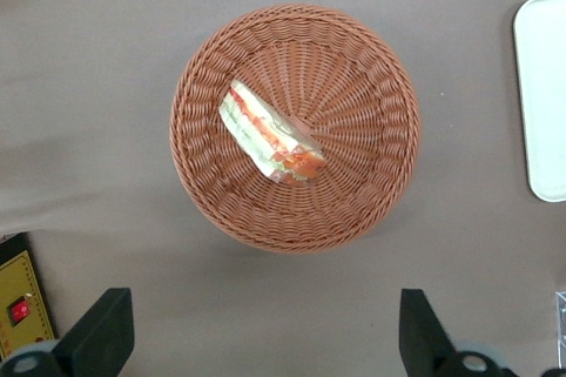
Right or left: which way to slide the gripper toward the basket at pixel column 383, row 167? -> right
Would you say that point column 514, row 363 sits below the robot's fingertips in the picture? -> yes
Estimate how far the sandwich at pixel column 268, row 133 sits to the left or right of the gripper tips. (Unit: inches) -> left 0.9
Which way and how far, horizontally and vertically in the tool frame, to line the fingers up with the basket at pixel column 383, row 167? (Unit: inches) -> right 4.5, down 1.4
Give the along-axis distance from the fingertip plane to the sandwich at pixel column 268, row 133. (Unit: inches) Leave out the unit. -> 12.8
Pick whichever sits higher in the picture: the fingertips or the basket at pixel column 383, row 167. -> the basket at pixel column 383, row 167
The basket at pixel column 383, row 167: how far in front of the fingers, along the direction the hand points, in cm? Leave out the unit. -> 40.1
